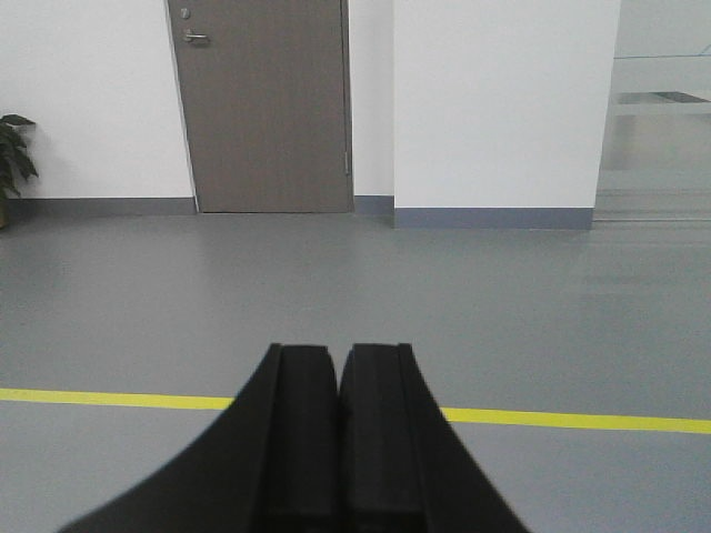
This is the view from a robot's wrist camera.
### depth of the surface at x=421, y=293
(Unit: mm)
2116

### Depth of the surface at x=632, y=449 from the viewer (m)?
1.323

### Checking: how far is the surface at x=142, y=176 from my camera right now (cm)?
312.5

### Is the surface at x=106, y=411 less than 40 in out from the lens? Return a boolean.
false

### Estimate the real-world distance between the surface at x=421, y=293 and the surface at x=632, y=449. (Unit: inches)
36.7

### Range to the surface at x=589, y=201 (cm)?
262.8

